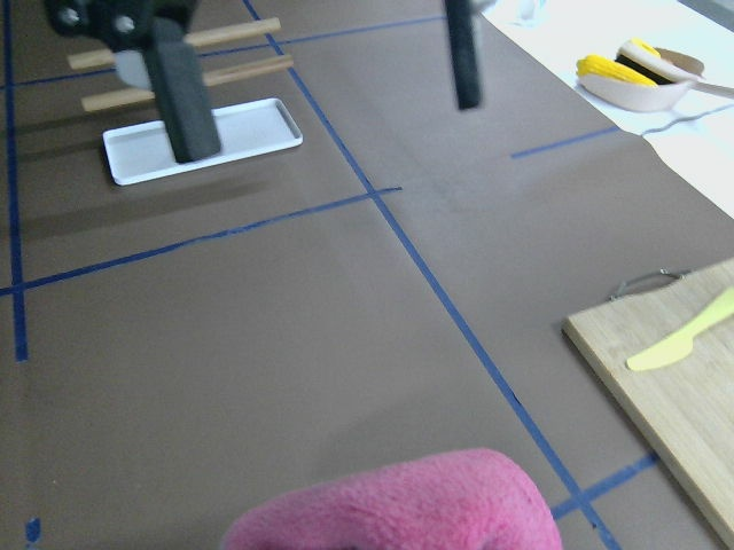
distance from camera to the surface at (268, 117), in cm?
74.8 cm.
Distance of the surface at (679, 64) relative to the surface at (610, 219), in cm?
60.8 cm.
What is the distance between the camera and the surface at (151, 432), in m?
0.445 m.
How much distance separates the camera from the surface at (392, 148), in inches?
28.3 in.
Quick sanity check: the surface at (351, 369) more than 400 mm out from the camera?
Yes.
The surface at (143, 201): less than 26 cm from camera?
No.
